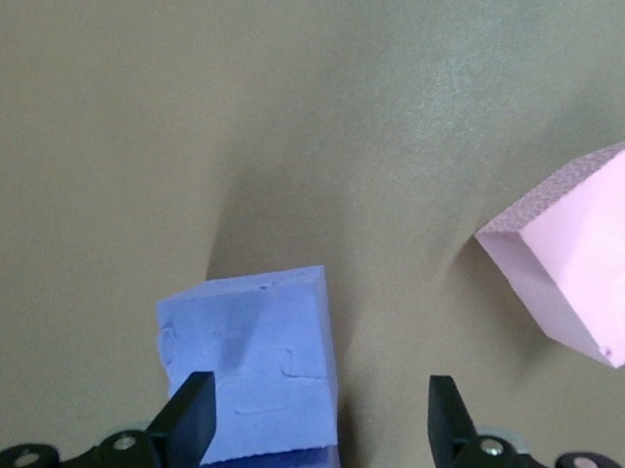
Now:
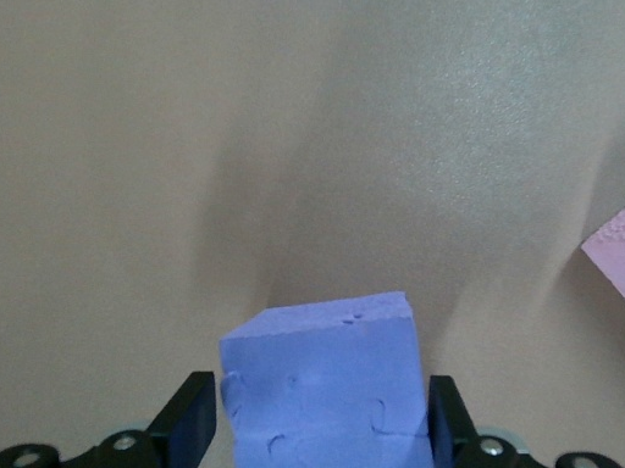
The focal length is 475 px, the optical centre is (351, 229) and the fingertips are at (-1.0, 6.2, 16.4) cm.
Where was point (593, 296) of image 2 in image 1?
[483, 277]
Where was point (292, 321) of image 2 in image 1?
[220, 288]
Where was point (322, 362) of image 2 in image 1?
[241, 319]
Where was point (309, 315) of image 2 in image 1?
[237, 283]
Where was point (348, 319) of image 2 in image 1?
[264, 286]
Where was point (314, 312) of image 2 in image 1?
[242, 282]
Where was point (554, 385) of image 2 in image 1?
[447, 350]
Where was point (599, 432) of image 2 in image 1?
[482, 389]
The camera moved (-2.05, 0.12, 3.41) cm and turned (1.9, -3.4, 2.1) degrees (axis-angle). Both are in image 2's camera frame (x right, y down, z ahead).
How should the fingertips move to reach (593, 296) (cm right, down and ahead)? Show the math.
In image 1: (483, 277)
Lens distortion: small
With the camera's turn undone = (483, 277) rotated by (-1.9, 3.4, -2.1) degrees = (516, 289)
Parallax in x = 516 − 593 = -77 px
Pixels from centre = 516 − 351 = 165 px
Depth = (focal length × move right − pixels from centre × move ahead) ÷ parallax = (475 × (-2.05) − 165 × 3.41) ÷ (-77) = (-973.75 − 562.65) ÷ (-77) = -1536.4 ÷ (-77) = 20.0 cm
Right of the camera = (x − centre x) × depth ÷ focal length = (593 − 351) × 20.0 ÷ 475 = 10.2 cm
Down from the camera = (y − centre y) × depth ÷ focal length = (296 − 229) × 20.0 ÷ 475 = 2.8 cm
From the fingertips = (right, down, depth) − fingertips = (10.2, 2.8, 20.0) − (-1.0, 6.2, 16.4) = (11.2, -3.4, 3.6) cm
Would closing now pinch that exact spot? no
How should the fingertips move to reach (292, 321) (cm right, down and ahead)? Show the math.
In image 1: (220, 288)
Lens distortion: small
With the camera's turn undone = (220, 288) rotated by (-1.9, 3.4, -2.1) degrees = (252, 307)
Parallax in x = 252 − 292 = -40 px
Pixels from centre = 252 − 351 = -99 px
Depth = (focal length × move right − pixels from centre × move ahead) ÷ parallax = (475 × (-2.05) − (-99) × 3.41) ÷ (-40) = (-973.75 − (-337.59)) ÷ (-40) = -636.16 ÷ (-40) = 15.9 cm
Right of the camera = (x − centre x) × depth ÷ focal length = (292 − 351) × 15.9 ÷ 475 = -2.0 cm
Down from the camera = (y − centre y) × depth ÷ focal length = (321 − 229) × 15.9 ÷ 475 = 3.1 cm
From the fingertips = (right, down, depth) − fingertips = (-2.0, 3.1, 15.9) − (-1.0, 6.2, 16.4) = (-1.0, -3.1, -0.5) cm
Would closing now pinch that exact spot? no
